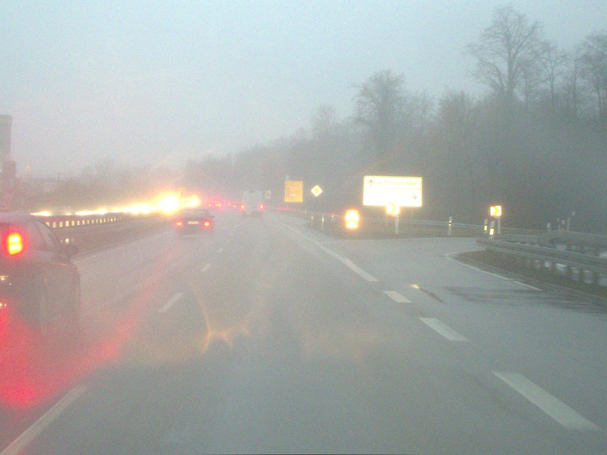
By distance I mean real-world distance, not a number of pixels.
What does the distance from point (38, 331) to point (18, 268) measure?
649 mm

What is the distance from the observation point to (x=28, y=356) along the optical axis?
1248 centimetres

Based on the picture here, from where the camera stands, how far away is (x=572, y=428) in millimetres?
9244

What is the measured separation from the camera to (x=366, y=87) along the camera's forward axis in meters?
66.8

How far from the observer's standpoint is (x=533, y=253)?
71.4 meters

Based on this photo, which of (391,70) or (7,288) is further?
(391,70)

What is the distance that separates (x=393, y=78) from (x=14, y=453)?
5967 centimetres

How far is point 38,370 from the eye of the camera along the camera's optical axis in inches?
494

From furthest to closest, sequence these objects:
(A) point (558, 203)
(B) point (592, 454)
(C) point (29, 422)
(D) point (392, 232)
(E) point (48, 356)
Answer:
(A) point (558, 203) > (D) point (392, 232) > (E) point (48, 356) > (C) point (29, 422) > (B) point (592, 454)

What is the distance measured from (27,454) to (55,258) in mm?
4769

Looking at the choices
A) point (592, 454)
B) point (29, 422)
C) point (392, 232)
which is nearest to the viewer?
point (592, 454)

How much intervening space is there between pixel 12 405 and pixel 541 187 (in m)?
63.1

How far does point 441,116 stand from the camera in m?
66.6

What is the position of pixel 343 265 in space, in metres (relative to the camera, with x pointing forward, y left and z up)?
(60.41, -1.84, -1.76)

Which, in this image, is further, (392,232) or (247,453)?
(392,232)

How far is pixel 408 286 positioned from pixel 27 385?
56075 mm

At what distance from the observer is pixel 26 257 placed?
41.6 feet

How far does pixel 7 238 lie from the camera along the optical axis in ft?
41.7

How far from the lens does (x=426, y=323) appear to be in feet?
219

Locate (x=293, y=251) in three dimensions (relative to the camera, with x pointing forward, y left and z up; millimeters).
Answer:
(60467, 488, -1101)

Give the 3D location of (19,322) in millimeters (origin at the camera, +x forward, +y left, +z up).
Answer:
(12850, 2809, -929)

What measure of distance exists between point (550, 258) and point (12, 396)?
6302 cm
